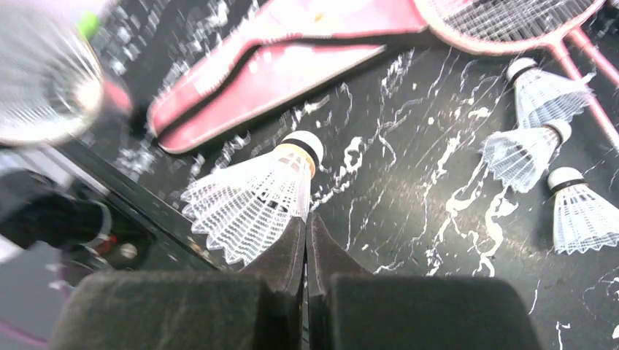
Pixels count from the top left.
Q: How much distance separates the camera from pixel column 439, row 130?
A: 36.4 cm.
Q: How much distance separates the camera from pixel column 579, row 289?
A: 29.8 cm.
Q: How much distance separates the camera from pixel column 268, row 266?
A: 8.4 cm.
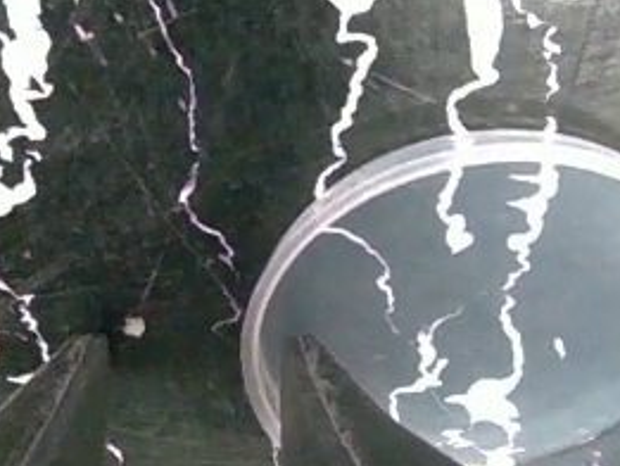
Q: How much distance separates the camera from pixel column 36, row 236?
A: 13.8 cm.
Q: How much distance separates the camera from pixel column 381, row 419?
A: 11.1 cm.
Q: How much distance separates the camera from pixel column 378, row 143?
A: 13.1 cm.
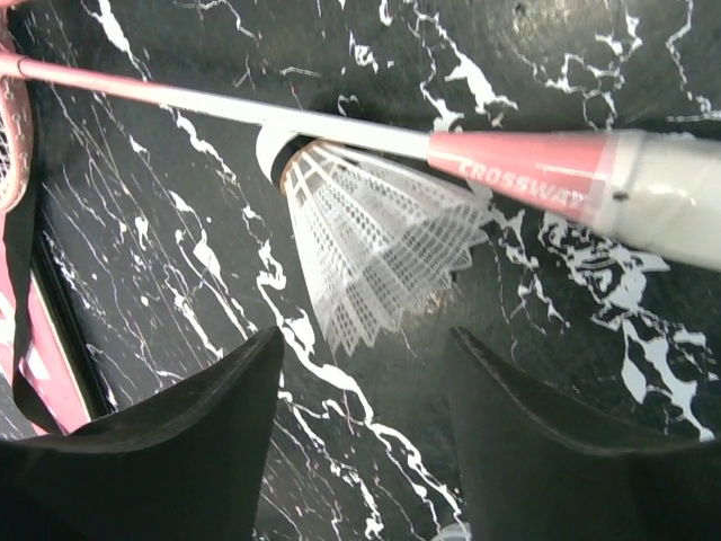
Q: How much distance separates the camera from pixel column 197, row 106?
A: 16.7 cm.
Q: How much distance separates the camera from pixel column 156, row 340?
A: 31.2 cm.
Q: How much distance separates the camera from pixel column 85, row 312?
A: 35.1 cm.
